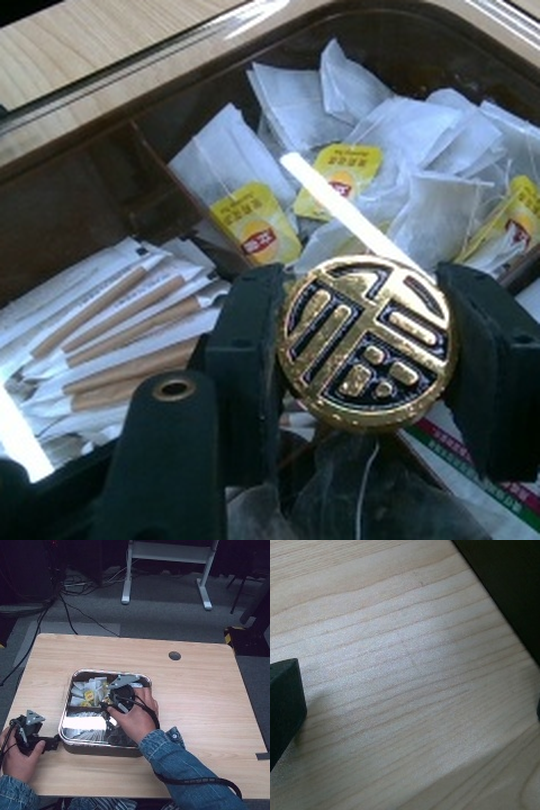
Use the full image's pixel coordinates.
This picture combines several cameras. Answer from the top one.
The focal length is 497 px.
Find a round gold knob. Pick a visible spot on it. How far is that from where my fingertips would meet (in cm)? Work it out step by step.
Where the fingertips would meet: pixel (357, 295), depth ~ 11.2 cm
Round gold knob: pixel (367, 336), depth ~ 8.9 cm
Forward = object depth - fingertip depth = 8.9 - 11.2 = -2.3 cm
Right of the fingertips ~ 0.0 cm
Down from the fingertips ~ 0.6 cm
Straight-line distance = sqrt(forward**2 + right**2 + down**2) = sqrt((-2.3)**2 + 0.0**2 + 0.6**2) = 2.4 cm
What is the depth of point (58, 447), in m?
0.122
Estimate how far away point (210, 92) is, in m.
0.186
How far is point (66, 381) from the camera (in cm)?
14.3
